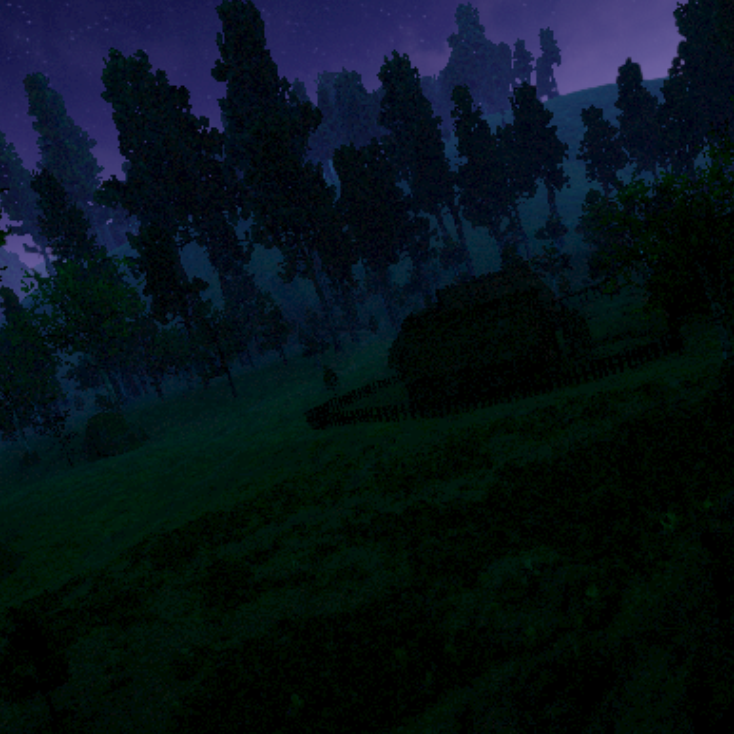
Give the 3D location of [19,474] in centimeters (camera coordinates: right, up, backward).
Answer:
(-4259, -1318, -7372)

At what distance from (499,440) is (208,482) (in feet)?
73.0

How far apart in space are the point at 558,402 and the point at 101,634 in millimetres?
28314

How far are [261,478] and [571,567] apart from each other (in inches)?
1138

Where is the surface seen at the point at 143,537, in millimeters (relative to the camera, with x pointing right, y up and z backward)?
(-13773, -10465, -37362)

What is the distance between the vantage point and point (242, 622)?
2171 cm

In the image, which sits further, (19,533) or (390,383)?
(390,383)

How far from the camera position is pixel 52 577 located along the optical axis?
3630 cm

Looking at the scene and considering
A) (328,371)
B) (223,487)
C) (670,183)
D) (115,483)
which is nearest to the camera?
(670,183)

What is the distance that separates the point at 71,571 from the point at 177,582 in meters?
12.0

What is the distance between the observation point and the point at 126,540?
38085mm

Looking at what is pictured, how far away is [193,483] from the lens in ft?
157

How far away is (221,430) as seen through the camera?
69538mm

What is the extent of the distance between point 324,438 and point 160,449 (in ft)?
100

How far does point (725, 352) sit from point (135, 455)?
191ft

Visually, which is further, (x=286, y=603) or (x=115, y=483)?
(x=115, y=483)

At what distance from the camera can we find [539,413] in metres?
37.7

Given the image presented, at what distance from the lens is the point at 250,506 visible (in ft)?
123

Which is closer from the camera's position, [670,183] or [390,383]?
[670,183]

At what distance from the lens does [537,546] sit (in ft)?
57.0

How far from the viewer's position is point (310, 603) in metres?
21.3

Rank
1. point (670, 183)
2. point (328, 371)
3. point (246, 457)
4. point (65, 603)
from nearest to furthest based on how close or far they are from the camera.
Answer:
1. point (670, 183)
2. point (65, 603)
3. point (246, 457)
4. point (328, 371)

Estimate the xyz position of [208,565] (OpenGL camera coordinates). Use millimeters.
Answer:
(-7607, -9480, -29143)
